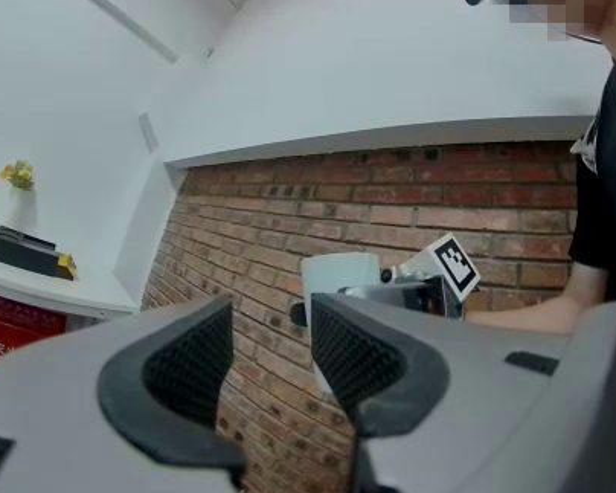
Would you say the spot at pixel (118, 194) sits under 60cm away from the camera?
No.
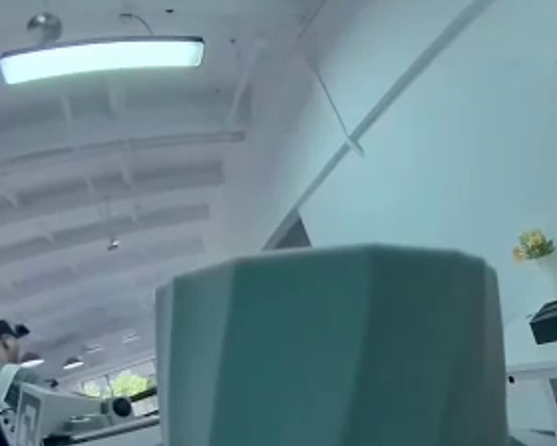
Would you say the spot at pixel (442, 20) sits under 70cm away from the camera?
No.
